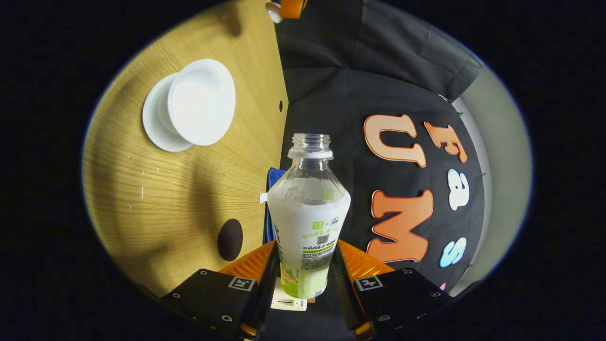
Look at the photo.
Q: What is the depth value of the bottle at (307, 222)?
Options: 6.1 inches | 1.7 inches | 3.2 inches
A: 3.2 inches
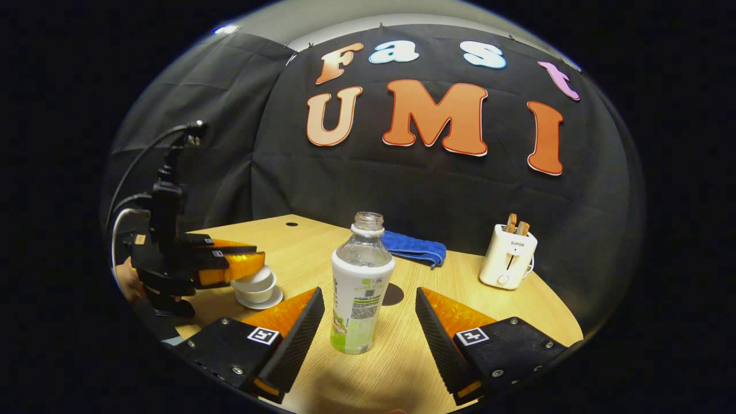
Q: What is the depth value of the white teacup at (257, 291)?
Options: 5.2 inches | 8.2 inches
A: 8.2 inches
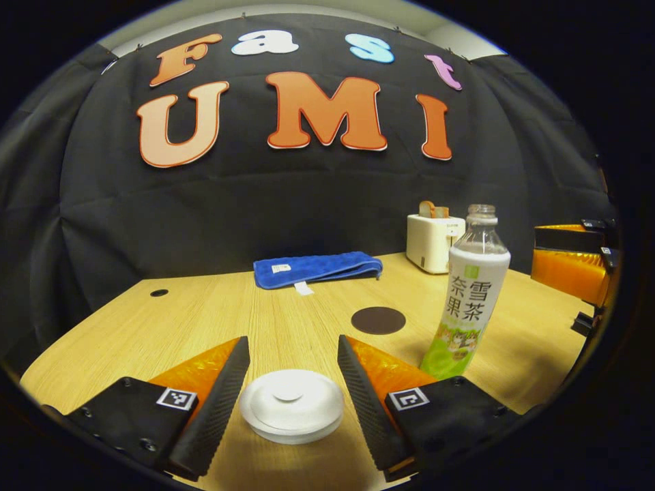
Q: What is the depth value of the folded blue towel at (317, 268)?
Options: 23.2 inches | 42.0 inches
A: 23.2 inches
